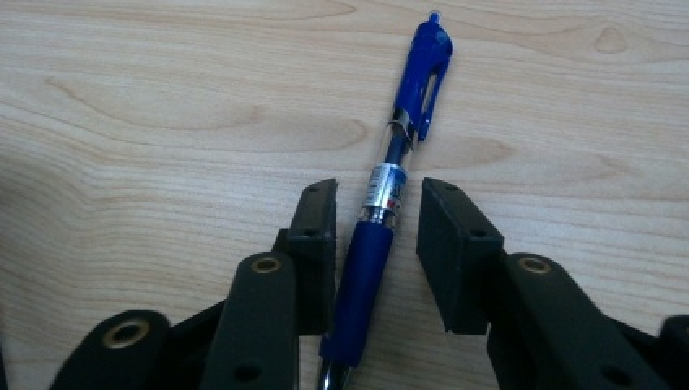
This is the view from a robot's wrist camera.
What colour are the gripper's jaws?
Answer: The gripper's jaws are black.
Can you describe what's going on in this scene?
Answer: A blue pen with a clear middle section lies on a pale surface with a wood-grain pattern. Two black gripper jaws reach in from the bottom of the picture, open on either side of the pen.
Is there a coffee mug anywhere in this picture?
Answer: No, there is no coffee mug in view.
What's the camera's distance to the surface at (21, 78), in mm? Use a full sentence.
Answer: Relative to the camera, the surface at (21, 78) sits at a depth of 152 mm.
